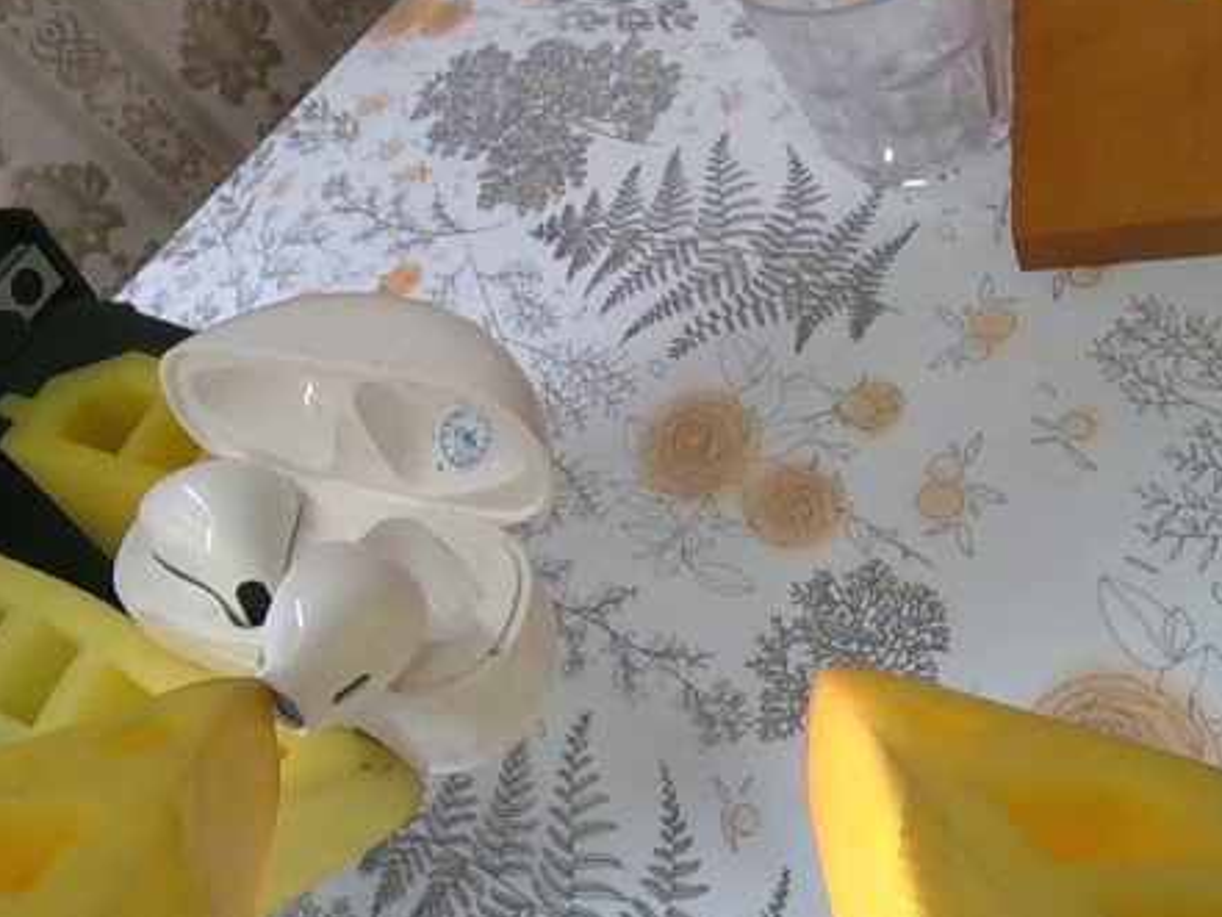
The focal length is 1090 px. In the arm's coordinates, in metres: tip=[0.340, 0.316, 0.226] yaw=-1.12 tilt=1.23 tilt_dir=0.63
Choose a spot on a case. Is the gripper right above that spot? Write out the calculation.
Case: at (480, 621)
Going straight down, the gripper lands: below the image
Offset right in the image: about -0.006 m
Offset up in the image: about 0.012 m
Image right, in the arm's axes = (cos(yaw), sin(yaw)) = (cos(-1.12), sin(-1.12)) = (0.436, -0.900)
Image up, in the arm's axes = (-sin(yaw), cos(yaw)) = (0.900, 0.436)
Move = offset right * image right + offset up * image up = -0.006 * (0.436, -0.900) + 0.012 * (0.900, 0.436) = (0.008, 0.011) m
New position = tip + move = (0.340, 0.316) + (0.008, 0.011) = (0.348, 0.327) m
Length of the move = sqrt(0.008^2 + 0.011^2) = 0.014 m
Lined up (within 0.02 m)? 0.014 < 0.02, so yes
